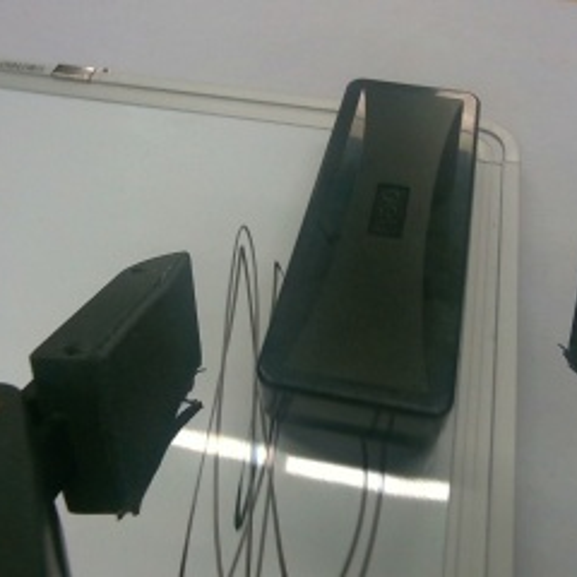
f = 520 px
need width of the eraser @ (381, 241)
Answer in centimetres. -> The eraser @ (381, 241): about 5.0cm.
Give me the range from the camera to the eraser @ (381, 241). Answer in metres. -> The depth is 0.154m.
